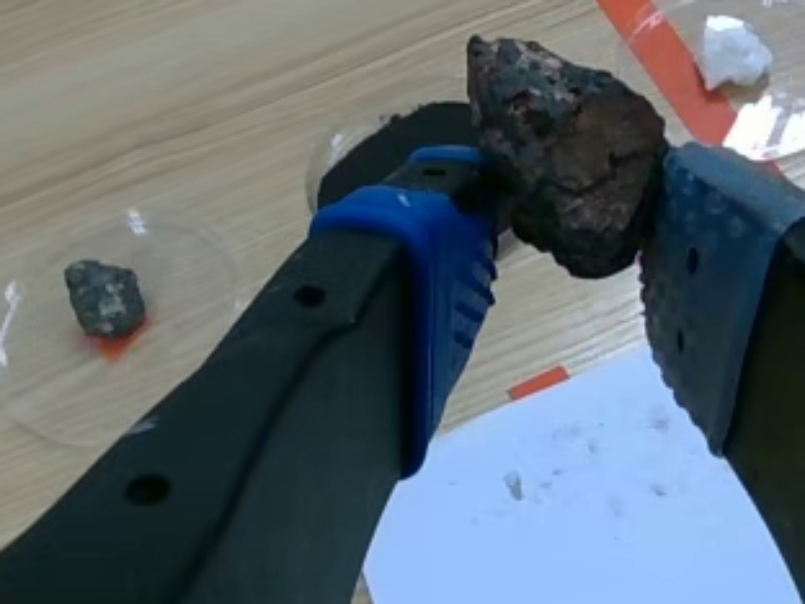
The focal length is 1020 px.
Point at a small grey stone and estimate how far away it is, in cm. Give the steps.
Location: (104, 300)
Edge pixels: (94, 261), (120, 339)
Size in the image = √((120 - 94)² + (339 - 261)²) = 82 px
Actual size ≈ 2.9 cm
Distance from the camera = focal length · actual size / size in the image = 1020 · 2.9 / 82 = 36.1 cm
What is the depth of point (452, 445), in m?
0.315
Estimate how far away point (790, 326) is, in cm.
10.9
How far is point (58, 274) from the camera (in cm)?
38.0
